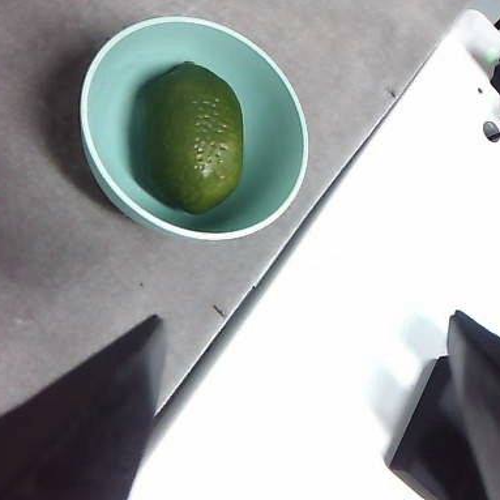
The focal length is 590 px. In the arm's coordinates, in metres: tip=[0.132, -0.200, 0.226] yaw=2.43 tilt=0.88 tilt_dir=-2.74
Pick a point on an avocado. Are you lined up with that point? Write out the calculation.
Avocado: pixel (187, 139)
Spot straight below the gripper: (115, 397)
Error right in the image: about 0.010 m
Error up in the image: about 0.118 m
Image right, in the arm's axes = (cos(yaw), sin(yaw)) = (cos(2.43), sin(2.43)) = (-0.757, 0.653)
Image up, in the arm's axes = (-sin(yaw), cos(yaw)) = (-0.653, -0.757)
Move = error right * image right + error up * image up = 0.010 * (-0.757, 0.653) + 0.118 * (-0.653, -0.757) = (-0.085, -0.083) m
New position = tip + move = (0.132, -0.200) + (-0.085, -0.083) = (0.047, -0.283) m
Distance to move = sqrt((-0.085)^2 + (-0.083)^2) = 0.119 m
Lined up (within 0.02 m)? 0.119 >= 0.02, so no
